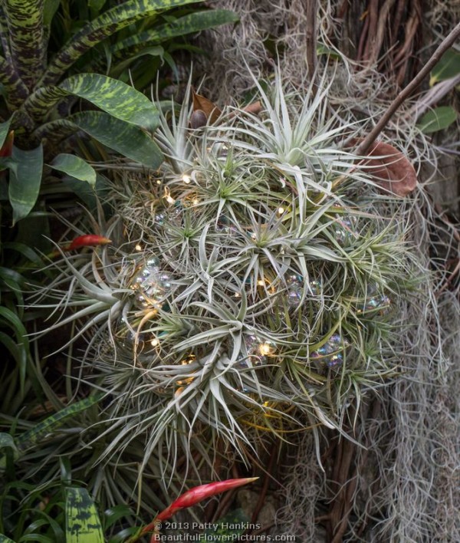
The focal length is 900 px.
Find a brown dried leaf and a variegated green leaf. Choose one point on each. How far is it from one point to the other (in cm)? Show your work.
Brown dried leaf: pixel (389, 168), depth ≈ 142.4 cm
Variegated green leaf: pixel (99, 97), depth ≈ 135.9 cm
Gap in the image plane ≈ 46.1 cm
Depth gap = 142.4 − 135.9 = 6.5 cm
Straight-line distance = √(gap in the image plane² + depth gap²) = √(46.1² + 6.5²) = 46.6 cm
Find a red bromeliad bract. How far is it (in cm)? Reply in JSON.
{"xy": [195, 498], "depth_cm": 123.7}
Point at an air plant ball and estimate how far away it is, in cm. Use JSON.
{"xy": [248, 278], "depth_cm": 125.4}
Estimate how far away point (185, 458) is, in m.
1.507
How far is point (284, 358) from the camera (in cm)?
125.8
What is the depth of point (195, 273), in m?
1.257
